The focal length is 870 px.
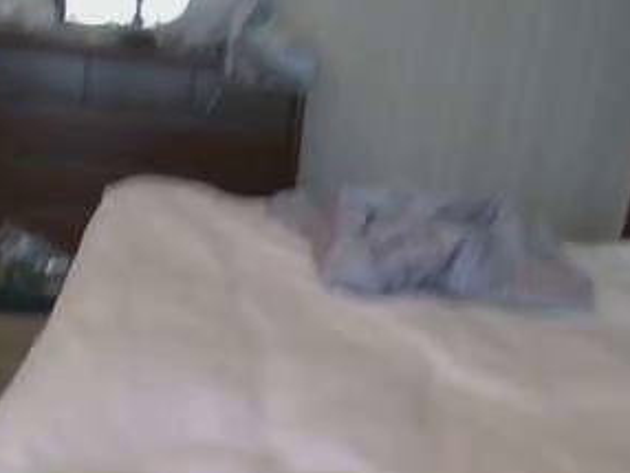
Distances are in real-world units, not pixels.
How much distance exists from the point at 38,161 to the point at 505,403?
8.348 feet

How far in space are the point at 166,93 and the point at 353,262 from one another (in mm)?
2091

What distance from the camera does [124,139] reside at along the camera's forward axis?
3066 mm

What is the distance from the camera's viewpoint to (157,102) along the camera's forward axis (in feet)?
10.03

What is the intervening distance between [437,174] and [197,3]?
125.2 centimetres

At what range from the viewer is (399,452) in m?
0.65

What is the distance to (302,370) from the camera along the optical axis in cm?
77.7

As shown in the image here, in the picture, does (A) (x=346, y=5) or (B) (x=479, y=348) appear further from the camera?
(A) (x=346, y=5)

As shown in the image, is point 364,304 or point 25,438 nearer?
point 25,438

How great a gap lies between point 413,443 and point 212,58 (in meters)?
2.55

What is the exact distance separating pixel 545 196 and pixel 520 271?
2771 millimetres

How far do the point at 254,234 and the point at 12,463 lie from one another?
2.900 ft

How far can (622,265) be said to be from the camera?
1710 mm

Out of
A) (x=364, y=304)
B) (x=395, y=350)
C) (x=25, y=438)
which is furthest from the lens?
(x=364, y=304)

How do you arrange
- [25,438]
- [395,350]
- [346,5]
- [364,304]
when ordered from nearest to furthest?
[25,438] → [395,350] → [364,304] → [346,5]

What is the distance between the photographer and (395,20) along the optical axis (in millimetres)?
3619

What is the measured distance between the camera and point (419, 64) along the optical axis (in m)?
3.67

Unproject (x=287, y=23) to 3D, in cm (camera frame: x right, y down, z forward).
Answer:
(-11.0, -83.5, 355.6)

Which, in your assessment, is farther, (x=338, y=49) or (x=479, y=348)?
(x=338, y=49)

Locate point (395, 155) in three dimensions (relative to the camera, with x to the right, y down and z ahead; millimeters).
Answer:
(338, -334, 3734)

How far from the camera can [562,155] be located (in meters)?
3.84

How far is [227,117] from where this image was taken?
10.185 ft

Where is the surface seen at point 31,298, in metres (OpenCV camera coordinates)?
(-0.940, 0.207, 2.863)
